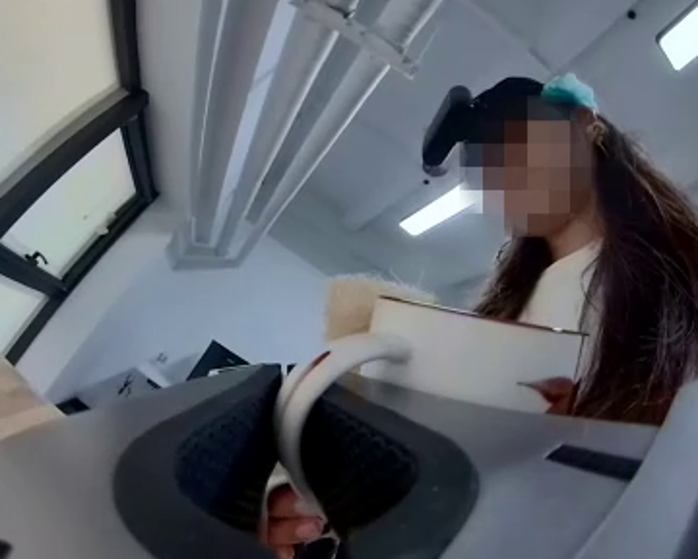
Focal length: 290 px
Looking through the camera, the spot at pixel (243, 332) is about 260.0 cm away.
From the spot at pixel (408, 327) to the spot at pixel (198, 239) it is 263.7 cm.
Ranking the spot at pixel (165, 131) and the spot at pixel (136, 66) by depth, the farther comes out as the spot at pixel (165, 131).
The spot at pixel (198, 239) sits 235.6 cm from the camera.
